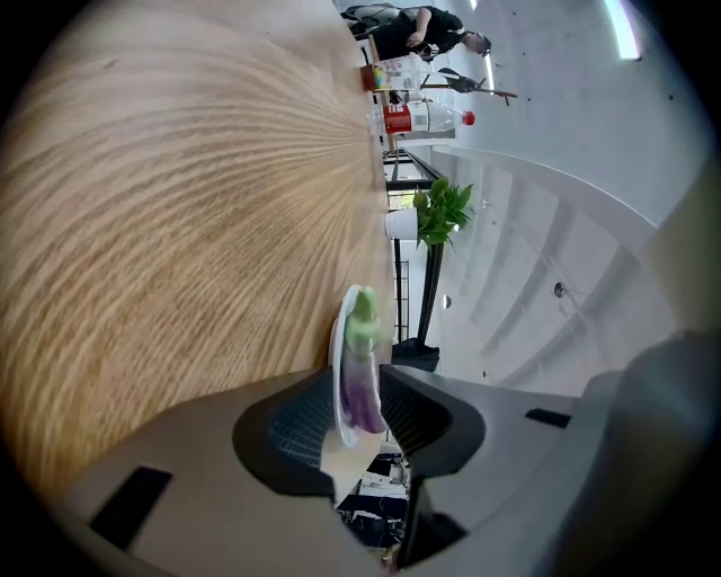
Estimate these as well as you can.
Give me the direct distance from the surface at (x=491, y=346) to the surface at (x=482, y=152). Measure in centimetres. Approx. 492 cm.
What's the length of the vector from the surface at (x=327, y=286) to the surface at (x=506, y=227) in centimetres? Approx. 494 cm.
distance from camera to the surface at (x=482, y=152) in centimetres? Approx. 187 cm.
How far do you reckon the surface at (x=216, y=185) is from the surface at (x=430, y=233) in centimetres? Approx. 51 cm.
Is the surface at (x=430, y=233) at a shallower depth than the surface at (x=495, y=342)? Yes.
